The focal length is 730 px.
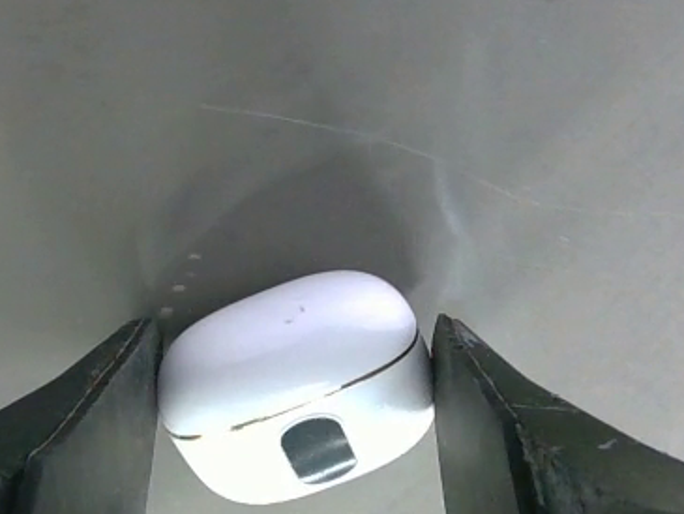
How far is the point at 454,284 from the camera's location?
6.43 inches

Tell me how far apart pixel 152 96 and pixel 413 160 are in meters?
0.05

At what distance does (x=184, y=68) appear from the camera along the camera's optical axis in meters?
0.12

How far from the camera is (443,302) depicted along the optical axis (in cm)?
16.5

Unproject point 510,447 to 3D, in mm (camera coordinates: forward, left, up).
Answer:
(93, -21, -24)

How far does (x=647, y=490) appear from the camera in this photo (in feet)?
0.24

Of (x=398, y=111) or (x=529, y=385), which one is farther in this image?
(x=398, y=111)

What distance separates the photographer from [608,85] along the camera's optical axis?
149 millimetres

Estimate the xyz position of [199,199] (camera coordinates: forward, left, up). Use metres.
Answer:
(0.137, 0.027, 0.011)

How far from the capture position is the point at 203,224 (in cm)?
13.9

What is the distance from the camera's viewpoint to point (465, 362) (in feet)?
0.40

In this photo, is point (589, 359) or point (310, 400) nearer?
point (310, 400)

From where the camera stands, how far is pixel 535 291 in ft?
0.56

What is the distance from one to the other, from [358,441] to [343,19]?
7.8cm

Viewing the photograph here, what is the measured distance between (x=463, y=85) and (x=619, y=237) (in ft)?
0.19

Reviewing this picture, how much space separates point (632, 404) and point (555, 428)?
0.389ft

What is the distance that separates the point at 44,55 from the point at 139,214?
3.3cm

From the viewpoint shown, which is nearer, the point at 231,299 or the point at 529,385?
the point at 529,385

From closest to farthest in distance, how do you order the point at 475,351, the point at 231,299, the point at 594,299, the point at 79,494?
the point at 79,494 < the point at 475,351 < the point at 231,299 < the point at 594,299

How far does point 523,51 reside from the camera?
0.14 meters

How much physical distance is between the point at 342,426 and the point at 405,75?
2.61 inches

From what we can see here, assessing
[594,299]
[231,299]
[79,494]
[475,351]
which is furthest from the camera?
[594,299]

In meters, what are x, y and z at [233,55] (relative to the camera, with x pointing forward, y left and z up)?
(0.125, 0.019, 0.035)
